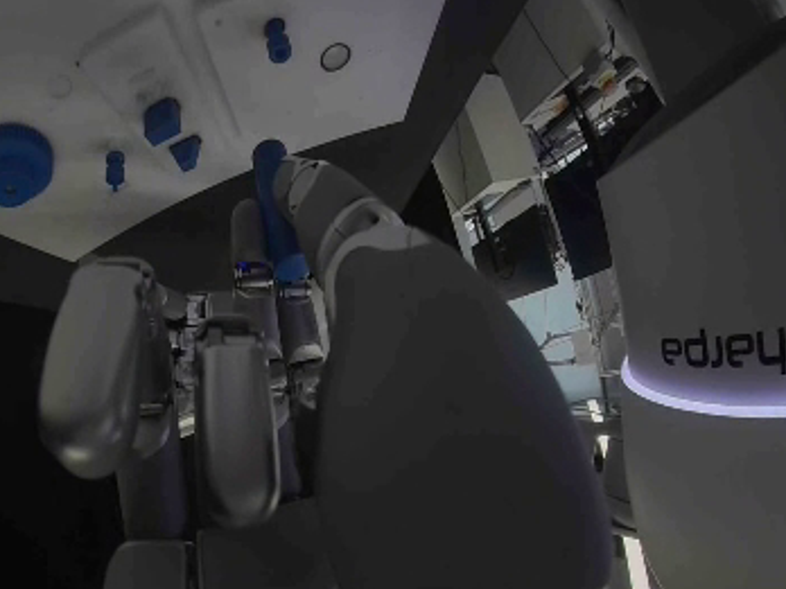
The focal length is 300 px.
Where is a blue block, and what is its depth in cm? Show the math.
Position in the image: (161, 118)
Opposite edges: (161, 100), (161, 143)
Size in pixels = 143 - 100 = 43 px
Physical size: about 2.3 cm
Distance from the camera = focal length * physical size / size in pixels = 300 * 2.3 / 43 = 16.0 cm
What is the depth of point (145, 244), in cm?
30.1
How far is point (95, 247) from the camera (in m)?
0.251
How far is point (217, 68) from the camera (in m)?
0.154
